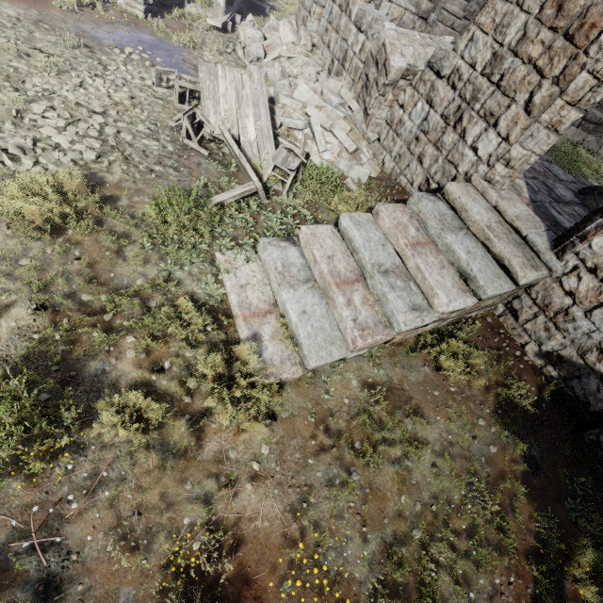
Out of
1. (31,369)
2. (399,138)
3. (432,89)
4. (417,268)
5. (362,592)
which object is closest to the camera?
(31,369)

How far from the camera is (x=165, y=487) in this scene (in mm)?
3408

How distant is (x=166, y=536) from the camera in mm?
3273

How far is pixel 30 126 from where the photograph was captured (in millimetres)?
5148

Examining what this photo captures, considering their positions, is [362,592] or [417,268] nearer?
[362,592]

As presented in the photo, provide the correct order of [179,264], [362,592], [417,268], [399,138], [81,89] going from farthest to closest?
[399,138] → [81,89] → [417,268] → [179,264] → [362,592]

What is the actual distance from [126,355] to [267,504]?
2.56 m

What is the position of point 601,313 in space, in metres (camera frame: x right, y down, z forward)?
(4.81, 0.19, 4.83)

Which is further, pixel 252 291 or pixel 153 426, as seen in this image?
pixel 252 291

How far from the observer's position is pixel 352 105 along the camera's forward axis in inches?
327

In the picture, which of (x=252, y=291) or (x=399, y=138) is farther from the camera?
(x=399, y=138)

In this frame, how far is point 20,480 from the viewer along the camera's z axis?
9.39ft

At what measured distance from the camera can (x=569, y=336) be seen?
17.1ft

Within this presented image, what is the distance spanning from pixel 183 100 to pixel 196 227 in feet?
14.3

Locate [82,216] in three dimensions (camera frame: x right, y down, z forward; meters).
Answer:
(-3.31, -1.29, 4.55)

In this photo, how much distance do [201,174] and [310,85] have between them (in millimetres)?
4767

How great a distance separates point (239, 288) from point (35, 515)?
11.0ft

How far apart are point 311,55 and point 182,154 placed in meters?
6.91

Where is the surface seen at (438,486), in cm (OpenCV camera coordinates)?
(193, 261, 425)

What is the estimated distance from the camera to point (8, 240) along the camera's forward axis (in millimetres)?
3965

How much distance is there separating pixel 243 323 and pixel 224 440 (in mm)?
1589

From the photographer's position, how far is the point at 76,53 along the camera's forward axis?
677 centimetres

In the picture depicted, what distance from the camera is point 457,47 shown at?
619 centimetres
